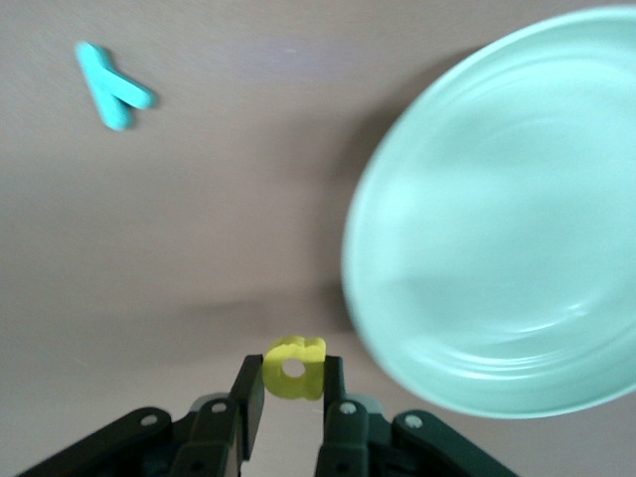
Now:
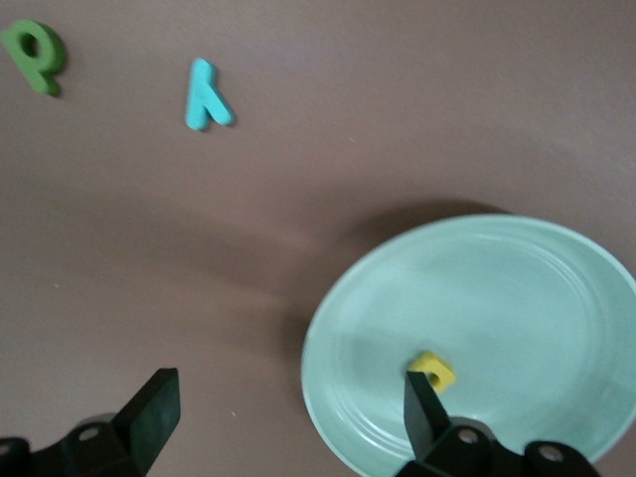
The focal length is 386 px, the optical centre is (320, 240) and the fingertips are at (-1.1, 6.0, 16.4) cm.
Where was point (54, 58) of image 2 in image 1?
out of view
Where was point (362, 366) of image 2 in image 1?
[432, 305]
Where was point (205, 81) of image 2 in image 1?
[100, 67]
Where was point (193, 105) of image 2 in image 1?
[102, 100]
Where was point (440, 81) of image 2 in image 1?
out of view
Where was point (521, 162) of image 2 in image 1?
out of view
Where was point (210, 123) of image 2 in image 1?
[132, 112]
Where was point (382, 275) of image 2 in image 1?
[399, 192]
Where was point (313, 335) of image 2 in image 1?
[358, 295]
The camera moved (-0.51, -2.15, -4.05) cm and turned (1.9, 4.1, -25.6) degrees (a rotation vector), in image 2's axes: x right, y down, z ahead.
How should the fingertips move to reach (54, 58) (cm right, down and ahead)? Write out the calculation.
In image 1: out of view, so can't triangulate
Depth by eye ≈ 19.9 cm
Right of the camera ≈ -13.9 cm
Down from the camera ≈ -9.5 cm
From the fingertips = (right, down, depth) − fingertips = (-13.9, -9.5, 19.9) − (-1.1, 6.0, 16.4) = (-12.8, -15.5, 3.5) cm
Between the fingers? no
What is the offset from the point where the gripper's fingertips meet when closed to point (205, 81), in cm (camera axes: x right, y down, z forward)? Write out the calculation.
In image 1: (100, 67)
Lens distortion: small
Without the rotation = (100, 67) rotated by (-1.9, -4.1, 25.6) degrees = (164, -9)
Disparity in y = -9 − 81 = -90 px
Pixels from centre = -9 − 240 = -249 px
Depth = (focal length × move down − pixels from centre × move ahead) / disparity = (386 × (-2.15) − (-249) × (-4.05)) / (-90) = (-829.9 − 1008.45) / (-90) = -1838.35 / (-90) = 20.4 cm
Right of the camera = (x − centre x) × depth / focal length = (205 − 320) × 20.4 / 386 = -6.1 cm
Down from the camera = (y − centre y) × depth / focal length = (81 − 240) × 20.4 / 386 = -8.4 cm
From the fingertips = (right, down, depth) − fingertips = (-6.1, -8.4, 20.4) − (-1.1, 6.0, 16.4) = (-5.0, -14.4, 4.0) cm
Between the fingers? no
